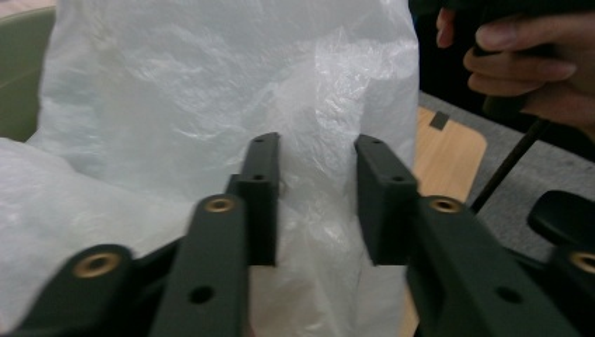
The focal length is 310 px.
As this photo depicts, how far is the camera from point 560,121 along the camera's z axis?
8.42 inches

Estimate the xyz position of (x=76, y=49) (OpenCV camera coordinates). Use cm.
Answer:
(-12.2, -6.5, 16.6)

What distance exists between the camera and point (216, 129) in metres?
0.149

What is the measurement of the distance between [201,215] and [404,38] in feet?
0.396

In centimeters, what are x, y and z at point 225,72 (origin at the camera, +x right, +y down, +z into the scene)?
(-3.6, -4.8, 15.0)

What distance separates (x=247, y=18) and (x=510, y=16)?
132 mm

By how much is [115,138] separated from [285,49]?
0.103 m

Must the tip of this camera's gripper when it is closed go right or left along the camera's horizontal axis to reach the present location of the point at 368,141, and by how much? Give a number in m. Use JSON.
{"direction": "right", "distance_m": 0.021}

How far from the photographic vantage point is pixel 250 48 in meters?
0.148

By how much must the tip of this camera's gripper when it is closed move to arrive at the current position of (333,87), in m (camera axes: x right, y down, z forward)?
(0.010, -0.028, 0.016)

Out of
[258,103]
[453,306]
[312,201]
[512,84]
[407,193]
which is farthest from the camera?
[512,84]

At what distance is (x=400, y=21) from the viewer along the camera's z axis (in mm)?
137

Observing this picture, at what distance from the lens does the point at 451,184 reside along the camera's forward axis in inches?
15.22

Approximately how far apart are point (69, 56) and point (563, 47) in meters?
0.276

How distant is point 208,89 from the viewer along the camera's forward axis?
15.1 cm

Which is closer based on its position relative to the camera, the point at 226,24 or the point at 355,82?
the point at 355,82

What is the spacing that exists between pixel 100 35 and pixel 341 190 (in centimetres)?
15.2

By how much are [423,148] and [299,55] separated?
1.106 feet

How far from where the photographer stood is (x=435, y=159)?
415 millimetres

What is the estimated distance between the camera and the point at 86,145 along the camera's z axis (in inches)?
6.48

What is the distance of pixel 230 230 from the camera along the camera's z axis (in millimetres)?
63

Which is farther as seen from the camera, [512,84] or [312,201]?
[512,84]

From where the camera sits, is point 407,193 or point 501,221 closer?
point 407,193

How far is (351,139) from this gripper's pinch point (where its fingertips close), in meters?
0.017

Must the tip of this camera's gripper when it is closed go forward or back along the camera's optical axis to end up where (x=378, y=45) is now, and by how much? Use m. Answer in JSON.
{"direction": "forward", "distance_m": 0.030}

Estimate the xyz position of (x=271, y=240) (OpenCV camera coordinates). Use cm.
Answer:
(-0.7, 2.0, 8.3)

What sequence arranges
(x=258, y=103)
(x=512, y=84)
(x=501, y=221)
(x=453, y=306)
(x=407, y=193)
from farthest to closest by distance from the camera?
(x=501, y=221) → (x=512, y=84) → (x=258, y=103) → (x=407, y=193) → (x=453, y=306)
